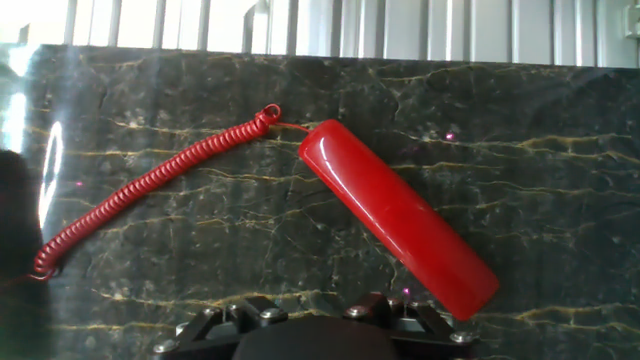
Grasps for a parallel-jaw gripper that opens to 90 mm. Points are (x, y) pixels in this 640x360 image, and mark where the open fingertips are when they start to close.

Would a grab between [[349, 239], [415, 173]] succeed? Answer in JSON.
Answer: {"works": true}

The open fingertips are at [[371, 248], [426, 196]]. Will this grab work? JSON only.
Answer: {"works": true}

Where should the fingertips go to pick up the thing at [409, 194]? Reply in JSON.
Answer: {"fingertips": [[363, 245], [420, 187]]}

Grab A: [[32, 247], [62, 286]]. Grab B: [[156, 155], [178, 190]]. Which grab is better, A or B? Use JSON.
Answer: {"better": "B", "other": "off_balance"}

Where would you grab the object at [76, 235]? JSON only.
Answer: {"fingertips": [[146, 161], [168, 197]]}

